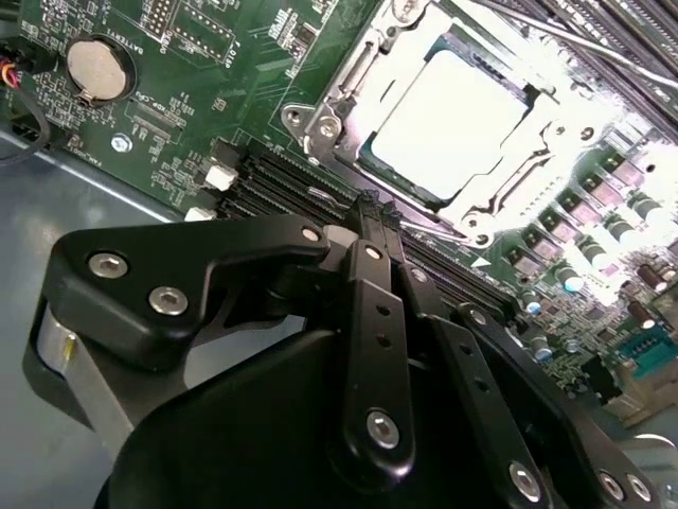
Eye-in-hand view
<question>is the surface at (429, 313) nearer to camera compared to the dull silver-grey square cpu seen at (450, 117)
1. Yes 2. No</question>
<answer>1. Yes</answer>
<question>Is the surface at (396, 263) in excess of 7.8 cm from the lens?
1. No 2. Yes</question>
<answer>2. Yes</answer>
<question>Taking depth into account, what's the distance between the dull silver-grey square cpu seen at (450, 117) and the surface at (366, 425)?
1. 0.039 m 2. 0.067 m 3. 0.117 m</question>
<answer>3. 0.117 m</answer>
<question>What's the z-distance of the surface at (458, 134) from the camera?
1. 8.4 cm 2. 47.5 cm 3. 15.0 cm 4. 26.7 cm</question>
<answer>3. 15.0 cm</answer>
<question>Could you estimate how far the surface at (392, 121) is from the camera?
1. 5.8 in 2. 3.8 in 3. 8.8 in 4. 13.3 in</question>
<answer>1. 5.8 in</answer>
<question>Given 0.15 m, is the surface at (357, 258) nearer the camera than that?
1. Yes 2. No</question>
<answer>1. Yes</answer>
